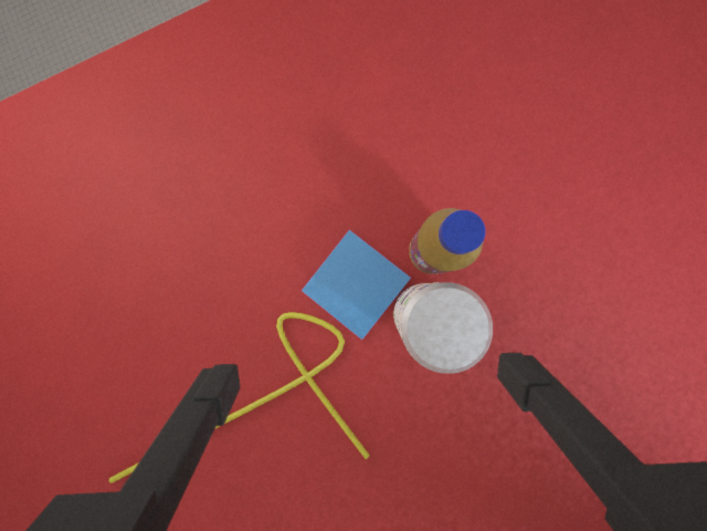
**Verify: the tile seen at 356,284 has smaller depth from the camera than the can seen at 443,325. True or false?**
False

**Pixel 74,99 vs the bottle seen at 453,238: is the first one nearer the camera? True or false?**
False

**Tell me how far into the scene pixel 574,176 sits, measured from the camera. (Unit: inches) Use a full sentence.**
The range from the camera to pixel 574,176 is 14.5 in.

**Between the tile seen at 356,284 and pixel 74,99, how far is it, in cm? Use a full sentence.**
Pixel 74,99 and the tile seen at 356,284 are 40.3 cm apart.

